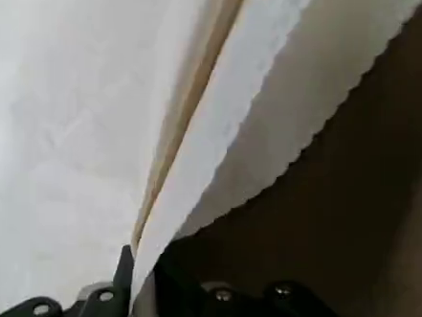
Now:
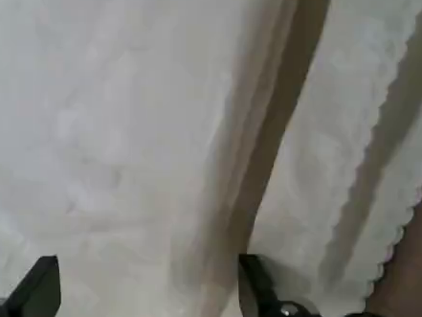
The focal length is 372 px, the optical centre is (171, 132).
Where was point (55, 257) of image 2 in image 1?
on the gripper
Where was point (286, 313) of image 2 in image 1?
on the gripper
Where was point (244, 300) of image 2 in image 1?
on the gripper
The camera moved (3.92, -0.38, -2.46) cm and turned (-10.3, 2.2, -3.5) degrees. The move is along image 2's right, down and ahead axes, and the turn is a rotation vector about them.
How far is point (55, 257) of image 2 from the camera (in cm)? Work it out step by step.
In image 1: it moves with the camera, so can't triangulate
Depth by eye ≈ 14.1 cm
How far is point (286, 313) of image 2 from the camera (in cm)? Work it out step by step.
In image 1: it moves with the camera, so can't triangulate
Depth by eye ≈ 9.8 cm
